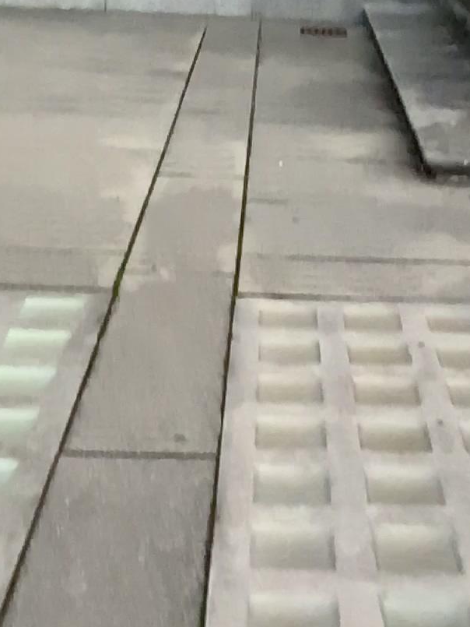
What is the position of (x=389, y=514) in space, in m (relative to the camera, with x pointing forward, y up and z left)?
(2.84, -0.47, -0.36)

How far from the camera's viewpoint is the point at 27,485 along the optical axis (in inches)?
115

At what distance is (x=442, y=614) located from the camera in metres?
2.48

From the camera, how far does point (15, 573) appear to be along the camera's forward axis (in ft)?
8.45

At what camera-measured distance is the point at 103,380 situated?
11.4 feet

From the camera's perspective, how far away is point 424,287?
421 cm

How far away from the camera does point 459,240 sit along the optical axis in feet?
15.4

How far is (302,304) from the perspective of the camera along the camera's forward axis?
403 cm

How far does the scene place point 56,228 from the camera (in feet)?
15.3

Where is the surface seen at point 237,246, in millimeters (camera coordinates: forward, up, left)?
(4537, 246, -11)

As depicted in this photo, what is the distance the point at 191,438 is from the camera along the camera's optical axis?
3154 mm
